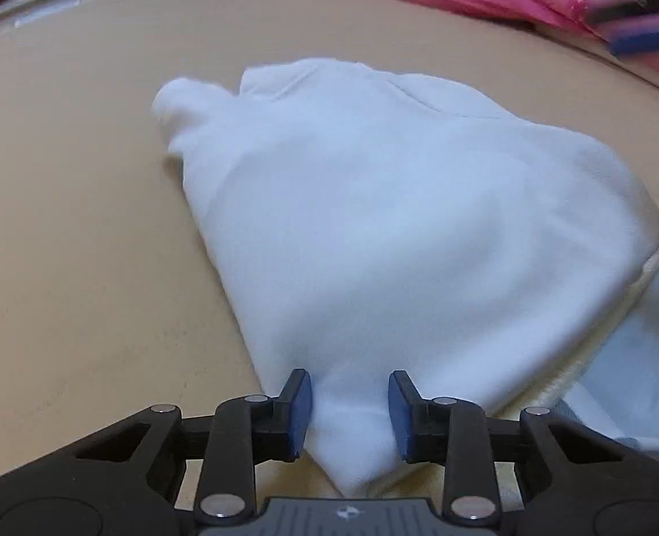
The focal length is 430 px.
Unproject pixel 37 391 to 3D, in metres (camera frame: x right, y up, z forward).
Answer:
(-0.134, -0.054, 0.155)

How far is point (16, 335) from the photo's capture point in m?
0.175

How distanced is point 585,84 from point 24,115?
74.9 centimetres

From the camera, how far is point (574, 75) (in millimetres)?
540

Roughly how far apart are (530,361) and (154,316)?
0.543ft

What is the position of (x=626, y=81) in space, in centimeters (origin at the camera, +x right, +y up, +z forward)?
(53.5, 34.8, 59.0)

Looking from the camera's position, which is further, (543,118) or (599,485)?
(543,118)

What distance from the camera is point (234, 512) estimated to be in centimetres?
6.0

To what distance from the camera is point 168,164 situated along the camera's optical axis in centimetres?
28.2

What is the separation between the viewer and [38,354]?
0.169 meters

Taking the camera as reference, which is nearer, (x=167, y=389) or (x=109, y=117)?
(x=167, y=389)

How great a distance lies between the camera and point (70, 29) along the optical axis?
689 millimetres

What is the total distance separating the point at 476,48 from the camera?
56.2cm

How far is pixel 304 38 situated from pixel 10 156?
402mm

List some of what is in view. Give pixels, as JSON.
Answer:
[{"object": "white garment", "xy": [397, 217]}]

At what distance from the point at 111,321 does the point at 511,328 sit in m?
0.178

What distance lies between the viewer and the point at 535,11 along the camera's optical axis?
0.693 meters

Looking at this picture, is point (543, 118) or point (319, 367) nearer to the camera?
point (319, 367)
